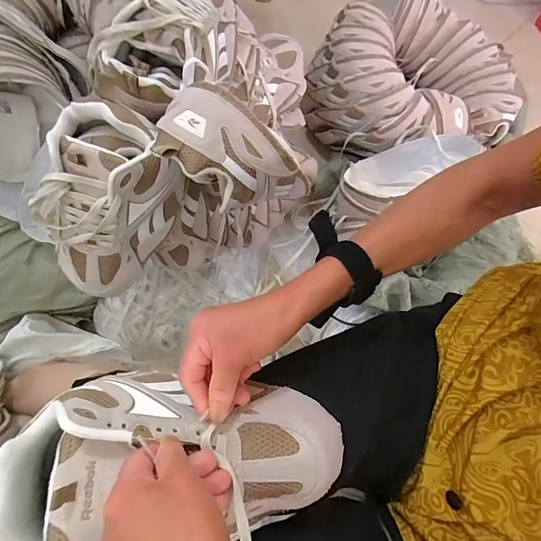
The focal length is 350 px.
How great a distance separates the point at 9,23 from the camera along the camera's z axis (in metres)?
0.522

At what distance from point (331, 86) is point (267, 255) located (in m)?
0.374

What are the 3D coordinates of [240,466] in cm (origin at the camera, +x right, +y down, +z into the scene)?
(-2.2, 14.4, 26.0)

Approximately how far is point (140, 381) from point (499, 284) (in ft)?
1.074

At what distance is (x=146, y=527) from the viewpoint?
6.92 inches

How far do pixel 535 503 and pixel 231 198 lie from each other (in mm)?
350

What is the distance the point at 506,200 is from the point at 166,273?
505 millimetres

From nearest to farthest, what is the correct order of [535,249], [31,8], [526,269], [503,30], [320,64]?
[526,269] < [31,8] < [535,249] < [320,64] < [503,30]

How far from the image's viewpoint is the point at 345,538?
0.305 m

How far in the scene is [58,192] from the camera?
371 mm

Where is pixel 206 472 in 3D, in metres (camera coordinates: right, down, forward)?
(-0.045, 0.141, 0.246)

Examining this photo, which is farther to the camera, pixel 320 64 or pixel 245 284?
pixel 320 64

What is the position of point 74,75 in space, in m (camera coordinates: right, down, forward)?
(-0.311, -0.310, 0.562)

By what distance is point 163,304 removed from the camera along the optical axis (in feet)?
2.016

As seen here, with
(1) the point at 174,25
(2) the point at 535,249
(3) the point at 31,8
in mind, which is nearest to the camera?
(1) the point at 174,25

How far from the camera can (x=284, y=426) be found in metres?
0.275

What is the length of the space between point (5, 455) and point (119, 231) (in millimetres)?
238

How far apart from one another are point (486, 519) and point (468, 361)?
108 millimetres

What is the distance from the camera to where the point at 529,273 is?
0.996 feet

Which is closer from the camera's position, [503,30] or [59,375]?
[59,375]

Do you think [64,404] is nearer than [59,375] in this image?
Yes

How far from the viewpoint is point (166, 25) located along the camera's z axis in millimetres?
391

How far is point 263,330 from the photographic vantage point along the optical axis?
0.258 meters
